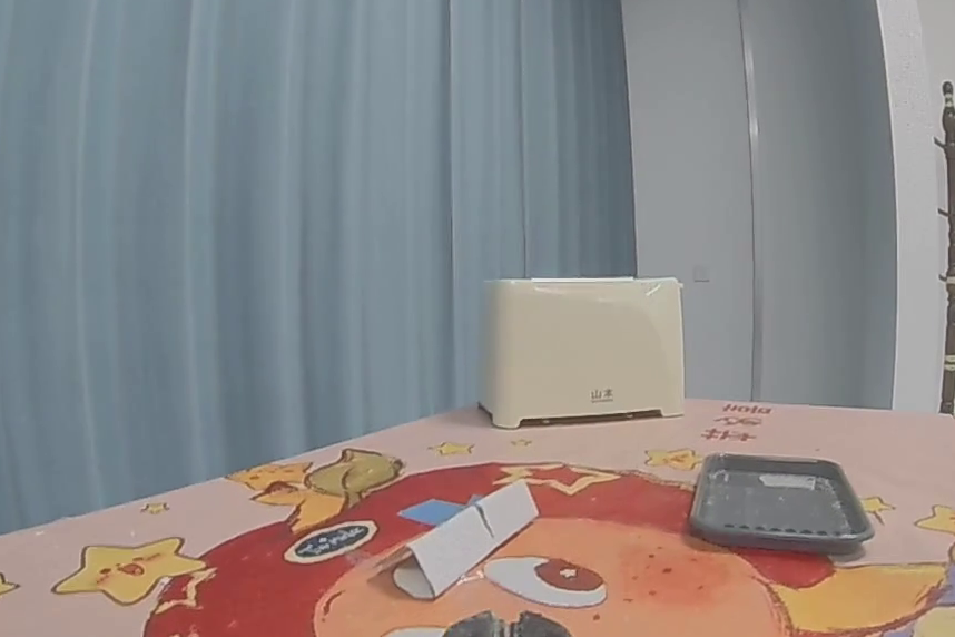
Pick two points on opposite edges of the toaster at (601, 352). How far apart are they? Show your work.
Real size ≈ 22.8 cm
Opposite edges: (485, 354), (684, 352)
Size in pixels = √((684 − 485)² + (354 − 352)²) = 199 px
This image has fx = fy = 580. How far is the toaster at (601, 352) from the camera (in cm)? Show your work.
Depth = focal length × real size / size in pixels = 580 × 22.8 / 199 = 66.5 cm
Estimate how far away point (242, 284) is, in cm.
102.9
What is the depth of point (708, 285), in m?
2.68
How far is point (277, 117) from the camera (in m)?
1.03
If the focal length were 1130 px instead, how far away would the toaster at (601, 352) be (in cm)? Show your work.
Depth = focal length × real size / size in pixels = 1130 × 22.8 / 199 = 129.5 cm
